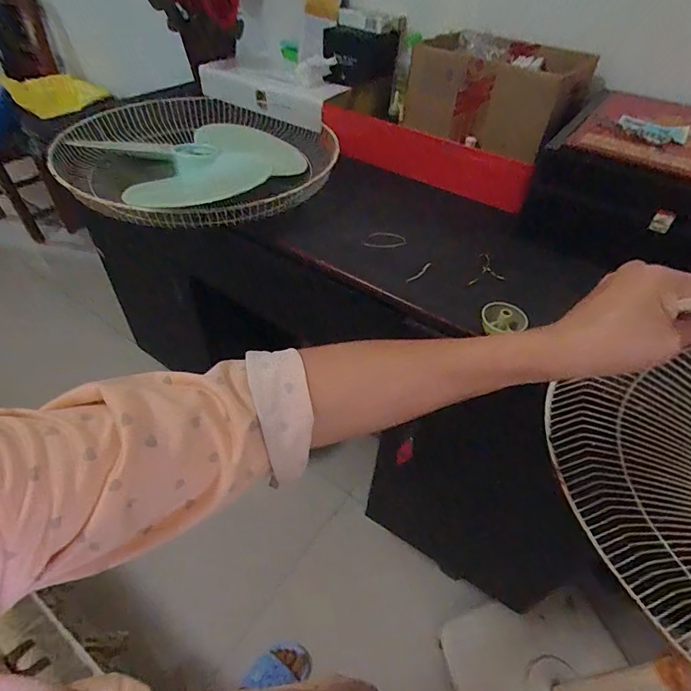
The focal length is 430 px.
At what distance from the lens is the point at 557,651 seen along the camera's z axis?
2.881 ft

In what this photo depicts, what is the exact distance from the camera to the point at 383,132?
770 millimetres

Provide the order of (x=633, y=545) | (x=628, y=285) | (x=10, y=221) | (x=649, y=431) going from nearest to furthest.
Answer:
1. (x=628, y=285)
2. (x=649, y=431)
3. (x=633, y=545)
4. (x=10, y=221)

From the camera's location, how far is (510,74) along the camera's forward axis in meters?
0.682

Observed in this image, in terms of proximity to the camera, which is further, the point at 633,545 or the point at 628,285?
the point at 633,545

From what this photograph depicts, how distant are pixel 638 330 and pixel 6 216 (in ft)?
8.356

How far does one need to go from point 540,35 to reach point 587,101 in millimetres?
210

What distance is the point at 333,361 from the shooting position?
30.8 cm

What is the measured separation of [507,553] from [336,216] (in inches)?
29.90

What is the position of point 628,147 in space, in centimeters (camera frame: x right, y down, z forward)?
(37.3, -26.0, 56.3)

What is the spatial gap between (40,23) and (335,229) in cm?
157.0

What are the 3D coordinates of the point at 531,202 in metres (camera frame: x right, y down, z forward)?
(0.267, -0.205, 0.614)

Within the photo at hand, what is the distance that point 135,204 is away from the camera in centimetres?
56.7

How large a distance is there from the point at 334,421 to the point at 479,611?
0.891 meters

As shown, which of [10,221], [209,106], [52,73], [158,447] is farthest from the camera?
[10,221]

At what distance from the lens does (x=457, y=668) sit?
2.924ft

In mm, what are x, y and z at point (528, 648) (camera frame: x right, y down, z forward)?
(378, 624, 881)

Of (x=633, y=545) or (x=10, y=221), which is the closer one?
(x=633, y=545)

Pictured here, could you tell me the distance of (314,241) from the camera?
673mm

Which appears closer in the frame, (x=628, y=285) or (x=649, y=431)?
(x=628, y=285)

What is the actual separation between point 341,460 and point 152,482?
1033 mm

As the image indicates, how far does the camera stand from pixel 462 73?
2.377 ft

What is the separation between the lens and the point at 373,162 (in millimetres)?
790
